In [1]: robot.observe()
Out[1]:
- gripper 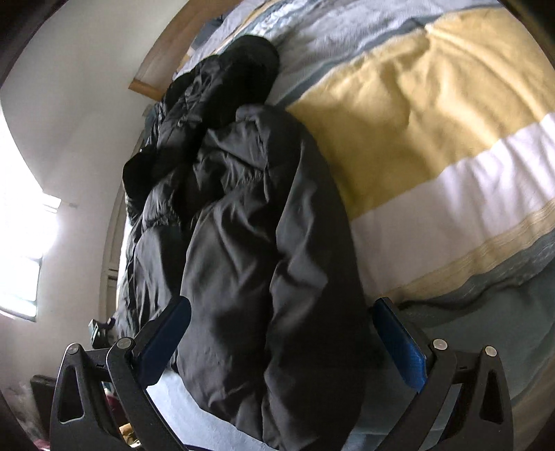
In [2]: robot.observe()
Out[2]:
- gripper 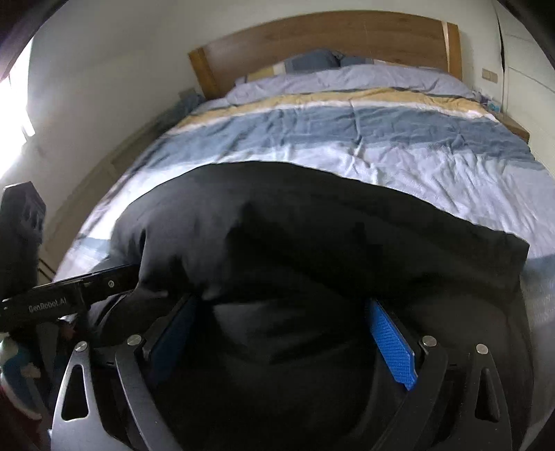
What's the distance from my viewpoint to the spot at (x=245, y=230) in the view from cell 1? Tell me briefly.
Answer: The depth is 15.2 centimeters.
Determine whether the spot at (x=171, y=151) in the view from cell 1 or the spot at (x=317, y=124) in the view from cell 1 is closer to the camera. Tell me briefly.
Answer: It's the spot at (x=317, y=124) in the view from cell 1.
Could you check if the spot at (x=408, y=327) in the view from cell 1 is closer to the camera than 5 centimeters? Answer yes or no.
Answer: no
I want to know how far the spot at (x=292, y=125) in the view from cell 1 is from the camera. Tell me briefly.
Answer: I'd say 17.1 centimeters.
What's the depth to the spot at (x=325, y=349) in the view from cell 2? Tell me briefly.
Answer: 9.7 centimeters.
